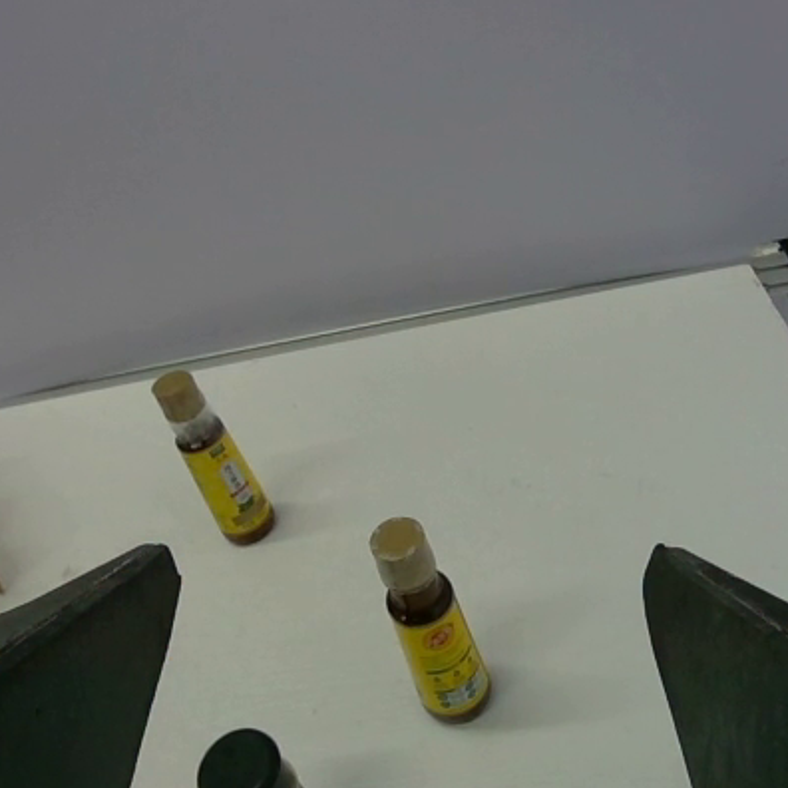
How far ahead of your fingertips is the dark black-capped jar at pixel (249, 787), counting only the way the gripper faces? 3.5 centimeters
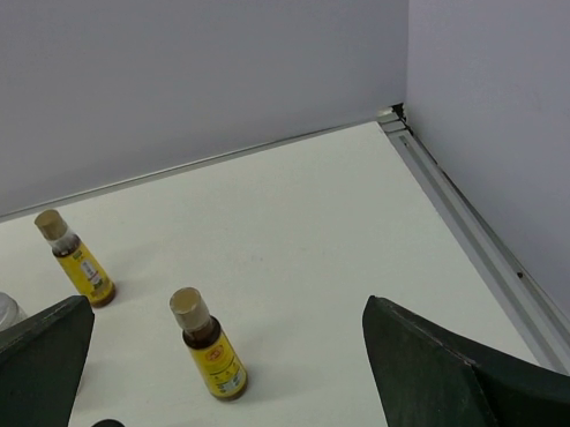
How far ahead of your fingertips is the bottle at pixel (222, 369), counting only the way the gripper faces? 10.7 centimeters
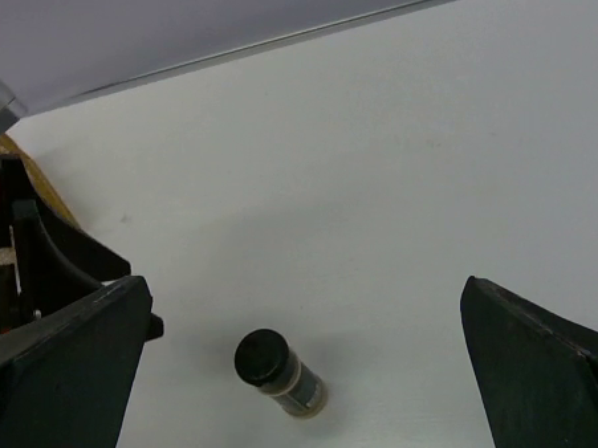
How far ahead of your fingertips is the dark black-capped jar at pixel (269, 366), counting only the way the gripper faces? 7.5 centimeters
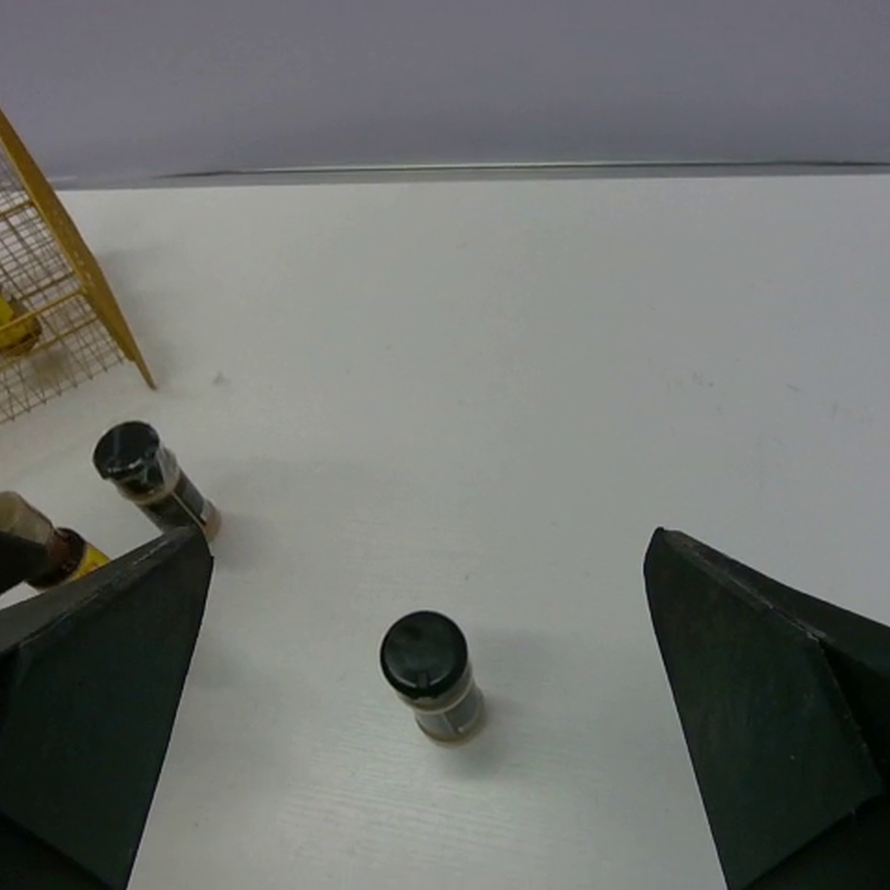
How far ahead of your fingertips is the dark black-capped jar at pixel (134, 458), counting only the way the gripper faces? 19.0 centimeters
